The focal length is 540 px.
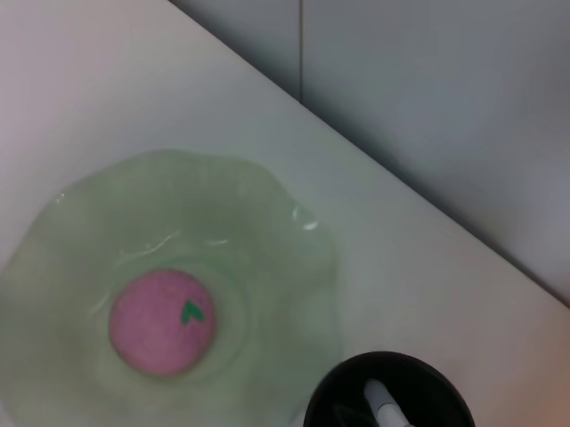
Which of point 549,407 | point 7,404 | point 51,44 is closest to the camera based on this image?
point 7,404

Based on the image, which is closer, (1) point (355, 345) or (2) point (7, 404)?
(2) point (7, 404)

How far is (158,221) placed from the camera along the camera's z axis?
39.7cm

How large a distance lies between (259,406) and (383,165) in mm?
223

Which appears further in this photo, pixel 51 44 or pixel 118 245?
pixel 51 44

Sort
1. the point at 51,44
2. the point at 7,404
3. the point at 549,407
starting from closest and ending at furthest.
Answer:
the point at 7,404, the point at 549,407, the point at 51,44

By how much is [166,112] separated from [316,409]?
0.293 meters

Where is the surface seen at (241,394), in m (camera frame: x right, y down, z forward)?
(-0.033, 0.119, 0.359)

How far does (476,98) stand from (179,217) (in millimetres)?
220

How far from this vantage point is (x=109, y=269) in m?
0.387

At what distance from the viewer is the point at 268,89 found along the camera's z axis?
0.472 metres

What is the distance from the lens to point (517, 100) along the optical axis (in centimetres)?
31.2

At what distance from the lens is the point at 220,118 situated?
459 mm

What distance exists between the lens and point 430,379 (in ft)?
0.885

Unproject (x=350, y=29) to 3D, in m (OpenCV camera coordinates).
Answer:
(0.042, -0.130, 0.381)

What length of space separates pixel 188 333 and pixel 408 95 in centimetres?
21.9

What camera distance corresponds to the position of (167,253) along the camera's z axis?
398 millimetres

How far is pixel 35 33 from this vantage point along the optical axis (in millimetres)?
503

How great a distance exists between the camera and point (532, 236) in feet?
1.245

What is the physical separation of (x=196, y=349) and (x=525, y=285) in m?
0.239

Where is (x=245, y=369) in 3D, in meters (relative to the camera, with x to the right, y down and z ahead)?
(-0.031, 0.104, 0.364)

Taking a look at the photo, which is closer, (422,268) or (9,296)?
(9,296)

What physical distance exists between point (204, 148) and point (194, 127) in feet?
0.075
